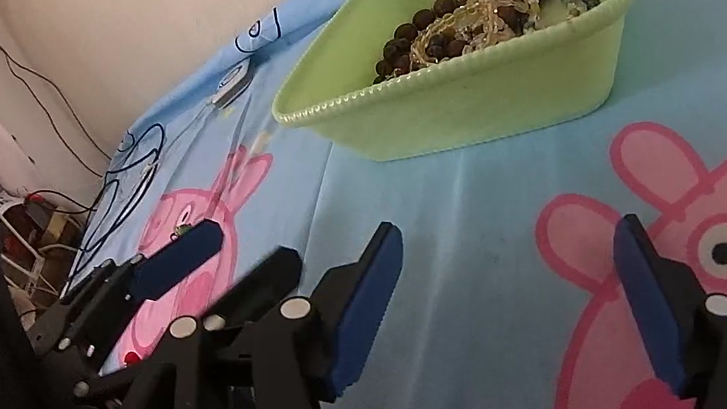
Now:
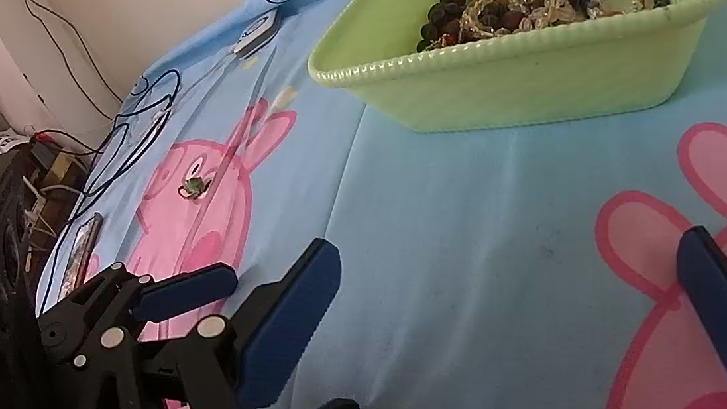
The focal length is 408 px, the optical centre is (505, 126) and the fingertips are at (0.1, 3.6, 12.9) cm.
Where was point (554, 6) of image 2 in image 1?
[492, 31]
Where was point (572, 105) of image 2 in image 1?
[511, 121]
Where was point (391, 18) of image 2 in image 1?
[349, 57]
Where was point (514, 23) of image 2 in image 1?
[457, 51]
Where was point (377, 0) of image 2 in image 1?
[335, 42]
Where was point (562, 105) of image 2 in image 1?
[502, 121]
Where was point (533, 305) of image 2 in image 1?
[482, 307]
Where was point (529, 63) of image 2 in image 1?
[462, 85]
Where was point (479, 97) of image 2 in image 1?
[426, 123]
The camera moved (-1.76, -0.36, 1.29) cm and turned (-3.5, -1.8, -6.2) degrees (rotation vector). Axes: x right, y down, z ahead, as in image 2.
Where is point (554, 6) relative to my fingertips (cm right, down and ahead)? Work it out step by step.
Match in image 1: (492, 31)
Lens distortion: small
Without the rotation = (492, 31) rotated by (3.5, 1.8, 6.2) degrees = (517, 4)
Parallax in x = 517 - 554 = -37 px
Pixels from centre = 517 - 505 = 12 px
Depth = (focal length · move right - pixels from centre · move ahead) / parallax = (408 · (-1.76) - 12 · 1.29) / (-37) = (-718.08 - 15.48) / (-37) = -733.56 / (-37) = 19.8 cm
Right of the camera ≈ 2.4 cm
Down from the camera ≈ -6.1 cm
Offset = (right, down, depth) - fingertips = (2.4, -6.1, 19.8) - (0.1, 3.6, 12.9) = (2.3, -9.7, 6.9) cm
Would closing now pinch that exact spot? no
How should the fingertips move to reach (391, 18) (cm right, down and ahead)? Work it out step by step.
Match in image 1: (349, 57)
Lens distortion: too large to triangulate
Depth by eye ≈ 21.6 cm
Right of the camera ≈ -6.4 cm
Down from the camera ≈ -6.1 cm
Offset = (right, down, depth) - fingertips = (-6.4, -6.1, 21.6) - (0.1, 3.6, 12.9) = (-6.5, -9.7, 8.7) cm
Would closing now pinch that exact spot? no
